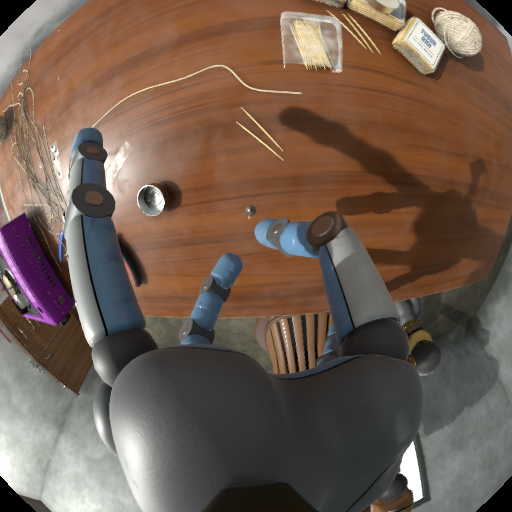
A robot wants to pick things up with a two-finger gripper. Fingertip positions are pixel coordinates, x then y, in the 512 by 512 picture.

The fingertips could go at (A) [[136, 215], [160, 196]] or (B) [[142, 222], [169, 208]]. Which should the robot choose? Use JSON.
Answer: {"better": "A", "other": "slips"}

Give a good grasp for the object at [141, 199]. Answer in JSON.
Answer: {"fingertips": [[138, 209], [153, 199]]}

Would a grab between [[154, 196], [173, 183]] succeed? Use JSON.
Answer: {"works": true}

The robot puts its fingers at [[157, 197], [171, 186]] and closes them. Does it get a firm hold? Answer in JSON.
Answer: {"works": true}

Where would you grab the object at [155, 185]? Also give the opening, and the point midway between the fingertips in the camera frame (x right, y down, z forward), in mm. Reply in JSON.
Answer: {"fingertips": [[156, 197], [173, 186]], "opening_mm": 28, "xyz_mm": [-108, -76, 216]}

